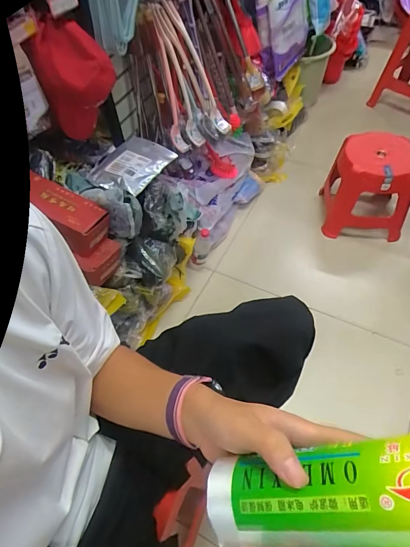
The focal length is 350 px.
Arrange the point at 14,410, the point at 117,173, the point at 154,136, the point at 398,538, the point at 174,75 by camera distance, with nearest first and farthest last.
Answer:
the point at 398,538
the point at 14,410
the point at 117,173
the point at 174,75
the point at 154,136

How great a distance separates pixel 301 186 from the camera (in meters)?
1.67

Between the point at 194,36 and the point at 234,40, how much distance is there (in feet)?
0.64

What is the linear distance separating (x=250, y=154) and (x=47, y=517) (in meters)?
1.47

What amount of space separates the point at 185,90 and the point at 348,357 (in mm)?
1099

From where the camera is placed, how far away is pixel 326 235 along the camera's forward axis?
1560 millimetres

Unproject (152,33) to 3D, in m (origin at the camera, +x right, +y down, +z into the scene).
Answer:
(-0.154, -0.710, 1.044)

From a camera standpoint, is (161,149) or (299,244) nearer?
(161,149)

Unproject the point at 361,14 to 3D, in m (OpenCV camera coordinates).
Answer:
(0.931, -1.538, 2.095)

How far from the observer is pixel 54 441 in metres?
0.32

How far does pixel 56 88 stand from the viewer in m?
0.88

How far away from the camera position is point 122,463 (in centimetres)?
46.4

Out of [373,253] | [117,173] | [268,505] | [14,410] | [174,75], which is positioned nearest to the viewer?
[268,505]

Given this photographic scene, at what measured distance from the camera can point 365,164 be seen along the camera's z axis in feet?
4.42

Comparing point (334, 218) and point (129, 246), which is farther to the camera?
point (334, 218)

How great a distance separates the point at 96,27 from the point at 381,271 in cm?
131.3

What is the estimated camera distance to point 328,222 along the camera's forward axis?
156.2cm

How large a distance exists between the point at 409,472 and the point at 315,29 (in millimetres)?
1950

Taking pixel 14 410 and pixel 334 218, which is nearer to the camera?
pixel 14 410

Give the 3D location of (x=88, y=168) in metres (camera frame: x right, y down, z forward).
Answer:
(-0.374, -0.336, 1.134)

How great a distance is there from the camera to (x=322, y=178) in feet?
5.34

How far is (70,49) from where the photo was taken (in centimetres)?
83.3

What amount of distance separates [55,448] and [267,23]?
156.2 cm
